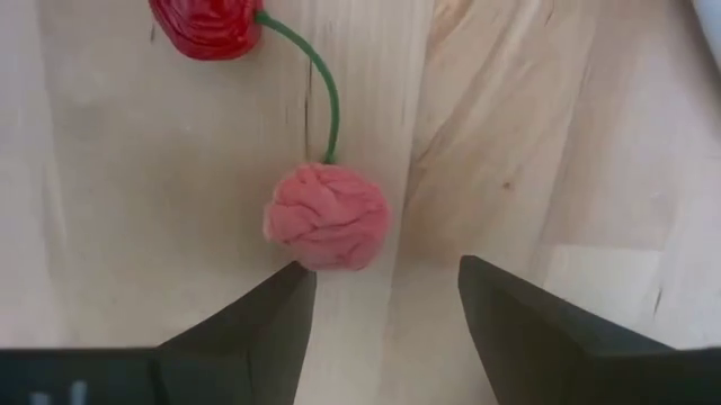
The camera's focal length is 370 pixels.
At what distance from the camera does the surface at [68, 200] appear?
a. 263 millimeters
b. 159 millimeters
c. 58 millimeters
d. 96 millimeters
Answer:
d
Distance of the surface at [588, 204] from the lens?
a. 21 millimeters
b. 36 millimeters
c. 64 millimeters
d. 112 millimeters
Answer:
d
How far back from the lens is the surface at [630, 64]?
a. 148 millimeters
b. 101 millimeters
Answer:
b
